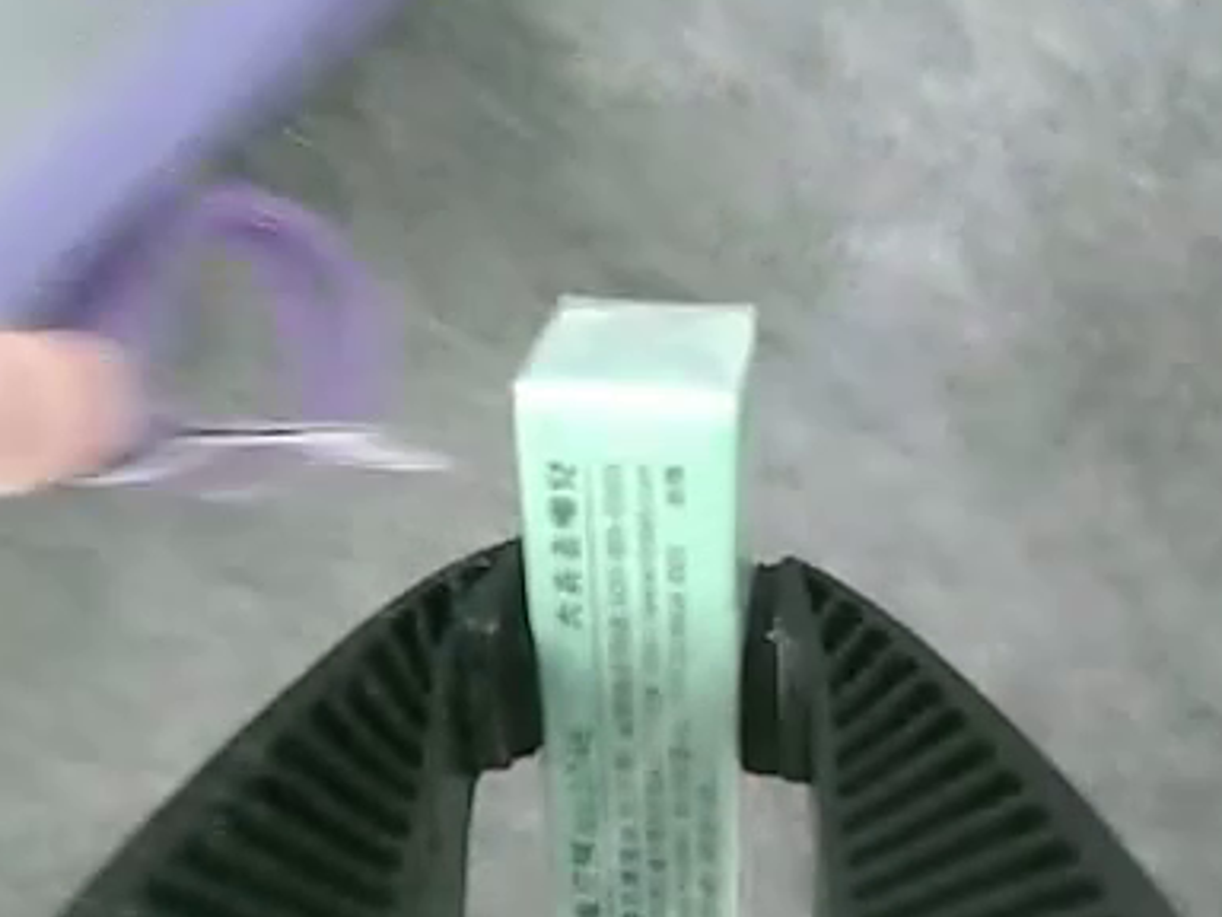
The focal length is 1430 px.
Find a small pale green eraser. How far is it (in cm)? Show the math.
Pixel: (638, 440)
Opposite edges: (535, 654), (739, 659)
Span in the image = sqrt((739 - 535)^2 + (659 - 654)^2) = 204 px
Real span: about 1.6 cm
Distance from the camera = focal length * real span / span in the image = 1430 * 1.6 / 204 = 11.2 cm
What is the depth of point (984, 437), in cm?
28.7
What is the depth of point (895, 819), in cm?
9.6
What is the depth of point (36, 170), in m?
0.259
